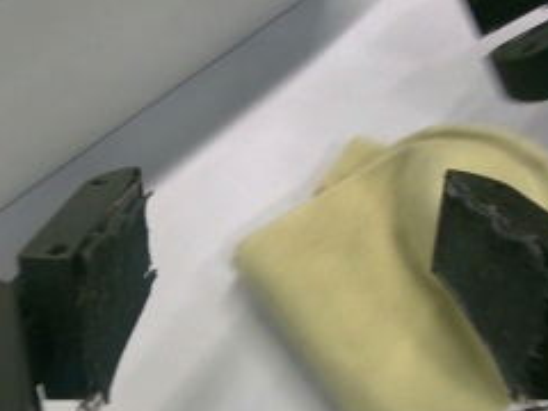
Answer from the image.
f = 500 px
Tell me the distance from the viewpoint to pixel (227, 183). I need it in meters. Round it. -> Depth: 0.19 m.
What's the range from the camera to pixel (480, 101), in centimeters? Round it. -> Roughly 22 cm from the viewpoint.
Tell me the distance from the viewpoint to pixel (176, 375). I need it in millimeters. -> 148 mm.
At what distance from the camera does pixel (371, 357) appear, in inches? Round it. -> Depth: 5 in.
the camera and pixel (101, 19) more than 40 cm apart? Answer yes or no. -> no
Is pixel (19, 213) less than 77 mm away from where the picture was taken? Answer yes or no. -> no
